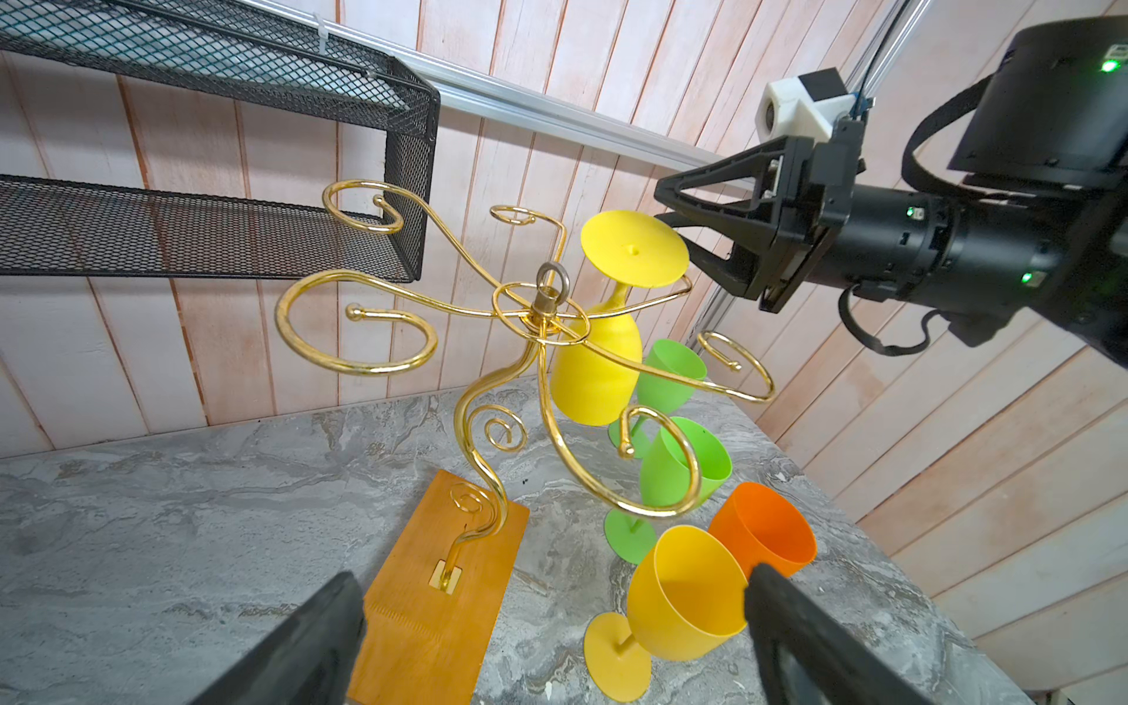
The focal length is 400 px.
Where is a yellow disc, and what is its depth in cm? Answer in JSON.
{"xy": [632, 245], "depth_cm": 23.3}
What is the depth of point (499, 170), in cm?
46.3
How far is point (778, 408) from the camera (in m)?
0.818
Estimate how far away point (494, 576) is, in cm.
39.9
